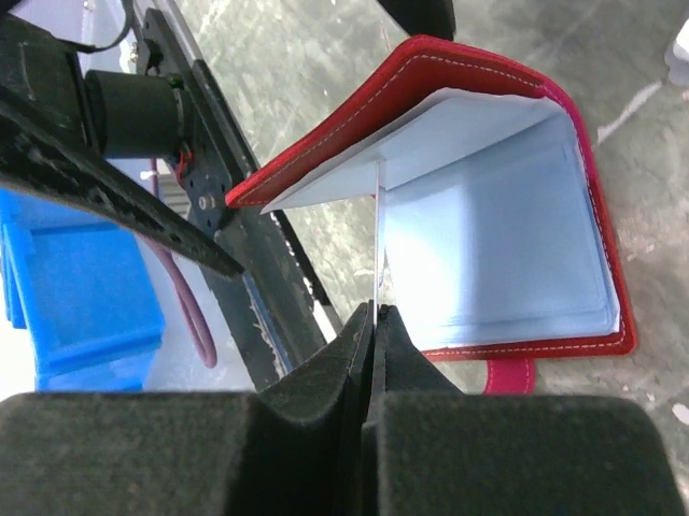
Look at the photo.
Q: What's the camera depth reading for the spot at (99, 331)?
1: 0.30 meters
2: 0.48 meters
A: 2: 0.48 meters
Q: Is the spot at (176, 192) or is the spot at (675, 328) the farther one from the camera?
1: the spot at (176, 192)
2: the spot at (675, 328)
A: 1: the spot at (176, 192)
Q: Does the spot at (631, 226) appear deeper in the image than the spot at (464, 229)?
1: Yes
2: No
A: 2: No
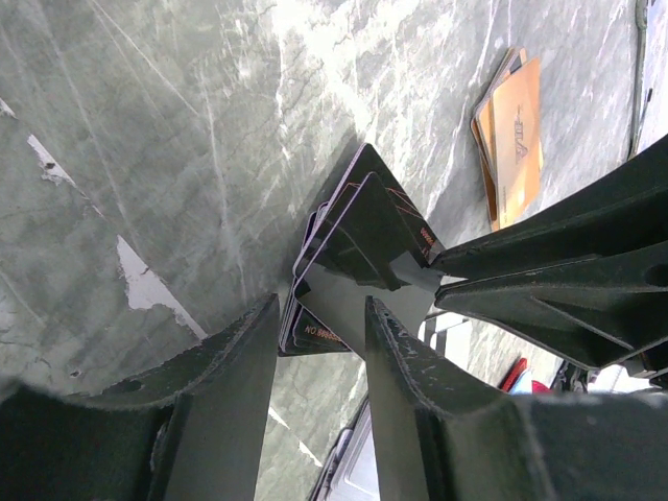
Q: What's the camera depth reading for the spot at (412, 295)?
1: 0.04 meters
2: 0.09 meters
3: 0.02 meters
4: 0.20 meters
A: 4: 0.20 meters
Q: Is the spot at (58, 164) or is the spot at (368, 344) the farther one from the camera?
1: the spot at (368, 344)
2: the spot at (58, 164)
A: 1: the spot at (368, 344)
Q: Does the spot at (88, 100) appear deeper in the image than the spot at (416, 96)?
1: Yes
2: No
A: 2: No
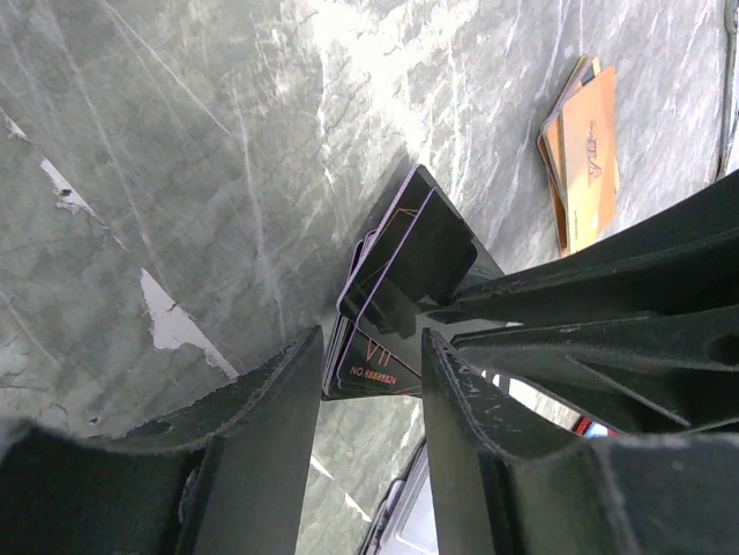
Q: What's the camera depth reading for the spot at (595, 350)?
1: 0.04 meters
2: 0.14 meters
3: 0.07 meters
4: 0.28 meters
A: 2: 0.14 meters
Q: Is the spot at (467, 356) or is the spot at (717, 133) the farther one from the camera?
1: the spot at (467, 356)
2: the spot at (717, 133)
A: 2: the spot at (717, 133)
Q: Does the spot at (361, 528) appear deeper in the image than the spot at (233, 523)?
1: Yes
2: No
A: 1: Yes
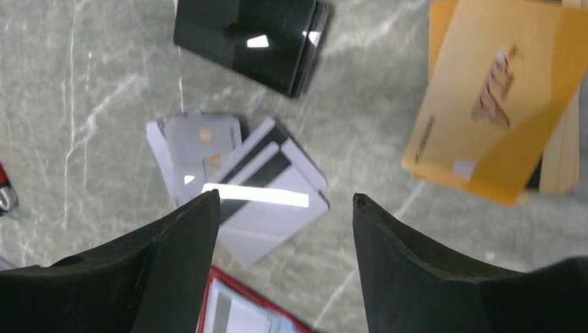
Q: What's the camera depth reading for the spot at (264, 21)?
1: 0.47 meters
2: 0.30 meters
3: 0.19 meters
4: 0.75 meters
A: 3: 0.19 meters
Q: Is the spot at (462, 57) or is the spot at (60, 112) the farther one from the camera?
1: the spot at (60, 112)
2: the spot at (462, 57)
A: 1: the spot at (60, 112)
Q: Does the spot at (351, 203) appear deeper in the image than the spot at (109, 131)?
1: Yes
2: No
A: 2: No
